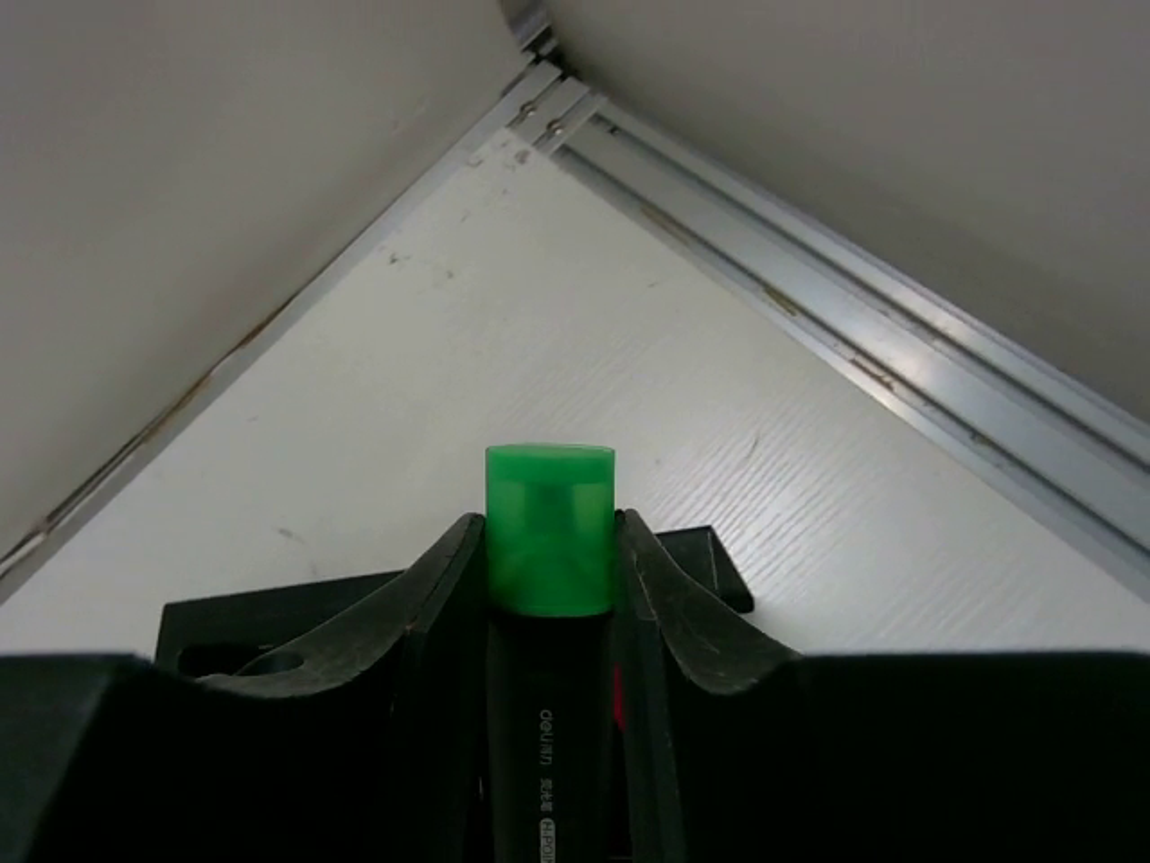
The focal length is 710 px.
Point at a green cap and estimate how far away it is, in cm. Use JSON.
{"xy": [548, 489], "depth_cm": 12.7}
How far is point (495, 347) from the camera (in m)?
0.39
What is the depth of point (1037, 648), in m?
0.27
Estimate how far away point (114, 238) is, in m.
0.39
